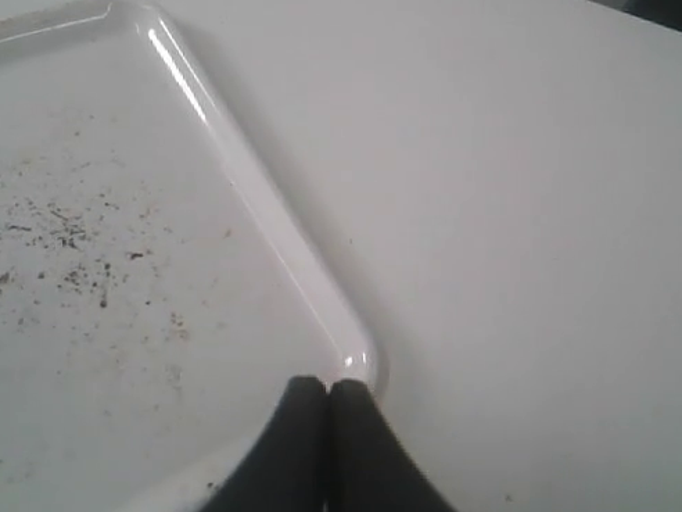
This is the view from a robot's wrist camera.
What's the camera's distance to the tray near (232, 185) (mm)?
346 millimeters.
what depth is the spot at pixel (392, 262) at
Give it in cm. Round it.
35 centimeters.
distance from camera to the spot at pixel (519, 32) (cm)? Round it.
44 centimeters.
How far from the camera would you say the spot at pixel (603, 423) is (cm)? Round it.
34 centimeters.
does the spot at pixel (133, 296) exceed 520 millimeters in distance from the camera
No.
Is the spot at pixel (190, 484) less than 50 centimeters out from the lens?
Yes.
